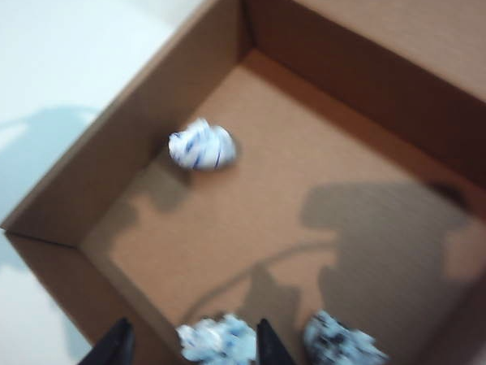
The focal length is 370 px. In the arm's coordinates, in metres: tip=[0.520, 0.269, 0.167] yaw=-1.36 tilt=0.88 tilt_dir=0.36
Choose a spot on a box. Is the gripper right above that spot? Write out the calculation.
Box: pixel (348, 210)
Where the gripper would land: (257, 323)
Gap right in the image: about 0.054 m
Gap up in the image: about 0.063 m
Image right, in the arm's axes = (cos(yaw), sin(yaw)) = (cos(-1.36), sin(-1.36)) = (0.209, -0.978)
Image up, in the arm's axes = (-sin(yaw), cos(yaw)) = (0.978, 0.209)
Move = gap right * image right + gap up * image up = 0.054 * (0.209, -0.978) + 0.063 * (0.978, 0.209) = (0.073, -0.040) m
Target = tip + move = (0.520, 0.269) + (0.073, -0.040) = (0.593, 0.229) m
Distance to move = sqrt(0.073^2 + (-0.040)^2) = 0.083 m
Lined up (within 0.02 m)? 0.083 >= 0.02, so no
